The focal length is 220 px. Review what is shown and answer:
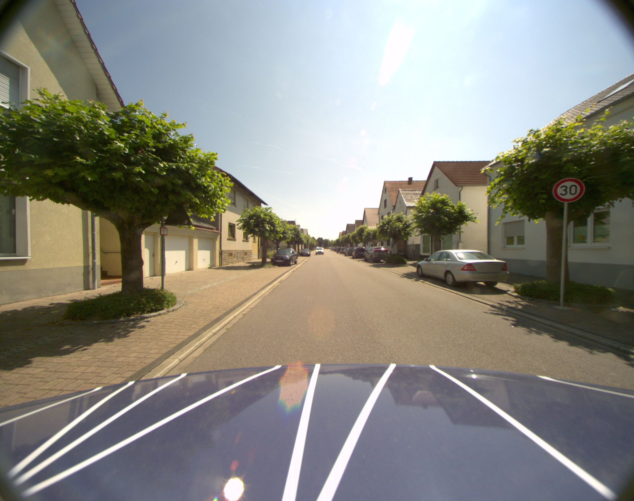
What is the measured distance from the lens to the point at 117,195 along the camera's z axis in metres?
4.27

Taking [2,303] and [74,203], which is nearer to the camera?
[74,203]

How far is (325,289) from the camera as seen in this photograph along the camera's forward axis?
29.1 ft

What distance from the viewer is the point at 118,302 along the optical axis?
16.7ft

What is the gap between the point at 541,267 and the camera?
34.5 feet

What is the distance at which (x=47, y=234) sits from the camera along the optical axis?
20.7ft

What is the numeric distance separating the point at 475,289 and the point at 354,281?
15.7ft

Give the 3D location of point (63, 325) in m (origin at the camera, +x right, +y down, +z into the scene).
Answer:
(-5.13, 1.46, 4.50)

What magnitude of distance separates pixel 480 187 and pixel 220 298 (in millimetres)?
18728

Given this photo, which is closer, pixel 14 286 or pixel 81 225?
pixel 14 286

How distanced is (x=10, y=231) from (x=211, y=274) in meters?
7.59

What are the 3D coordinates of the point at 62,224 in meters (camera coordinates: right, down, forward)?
(-7.63, -0.85, 6.62)

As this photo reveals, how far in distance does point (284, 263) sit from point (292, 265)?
1016 millimetres

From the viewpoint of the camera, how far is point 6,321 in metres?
4.78

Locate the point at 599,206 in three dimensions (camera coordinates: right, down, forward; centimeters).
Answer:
(704, -116, 557)

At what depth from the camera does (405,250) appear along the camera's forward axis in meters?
27.2

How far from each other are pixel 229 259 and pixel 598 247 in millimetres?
20903

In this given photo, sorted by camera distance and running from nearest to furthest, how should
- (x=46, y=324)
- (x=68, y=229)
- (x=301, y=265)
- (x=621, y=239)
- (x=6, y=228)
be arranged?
(x=46, y=324) → (x=6, y=228) → (x=68, y=229) → (x=621, y=239) → (x=301, y=265)

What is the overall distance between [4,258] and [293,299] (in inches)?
299

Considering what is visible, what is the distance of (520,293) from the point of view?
6.82m

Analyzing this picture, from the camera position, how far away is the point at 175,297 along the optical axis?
7374mm

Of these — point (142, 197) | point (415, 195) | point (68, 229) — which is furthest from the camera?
point (415, 195)

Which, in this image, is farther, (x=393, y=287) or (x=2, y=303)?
(x=393, y=287)
